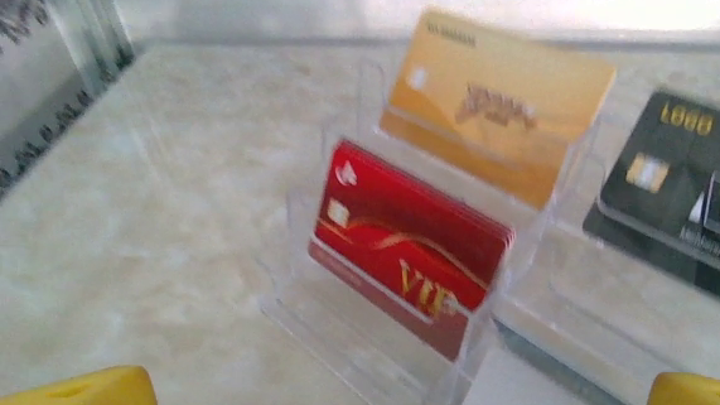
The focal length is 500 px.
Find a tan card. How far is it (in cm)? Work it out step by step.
Pixel: (497, 102)
Edges: (458, 166), (522, 38)
Size in pixels = √((522 - 458)² + (166 - 38)²) = 143 px
Real size ≈ 5.4 cm
Depth = focal length × real size / size in pixels = 500 × 5.4 / 143 = 18.9 cm
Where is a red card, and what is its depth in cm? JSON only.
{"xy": [421, 254], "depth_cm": 18.8}
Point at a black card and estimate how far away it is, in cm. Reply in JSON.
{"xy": [704, 192], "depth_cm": 15.5}
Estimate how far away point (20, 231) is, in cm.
28.0
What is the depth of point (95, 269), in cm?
25.9
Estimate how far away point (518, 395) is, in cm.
16.2
